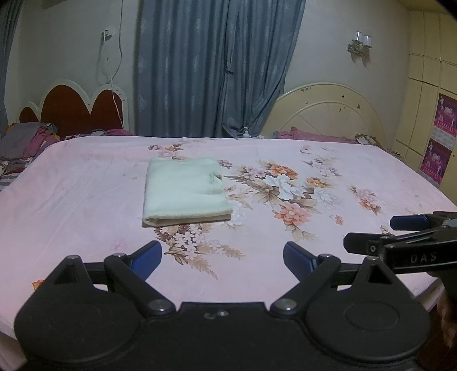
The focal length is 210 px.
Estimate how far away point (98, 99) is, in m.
1.557
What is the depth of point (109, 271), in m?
0.081
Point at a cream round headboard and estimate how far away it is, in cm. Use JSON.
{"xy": [328, 114], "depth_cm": 193.2}
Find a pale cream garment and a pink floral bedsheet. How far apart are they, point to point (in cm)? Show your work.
Pale cream garment: at (184, 192), depth: about 46.4 cm
Pink floral bedsheet: at (85, 194), depth: about 45.6 cm
Difference in the image plane: about 26.4 cm
Depth difference = 46.4 - 45.6 = 0.8 cm
Straight-line distance = sqrt(difference in the image plane^2 + depth difference^2) = sqrt(26.4^2 + 0.8^2) = 26.4 cm
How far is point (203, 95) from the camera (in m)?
1.705
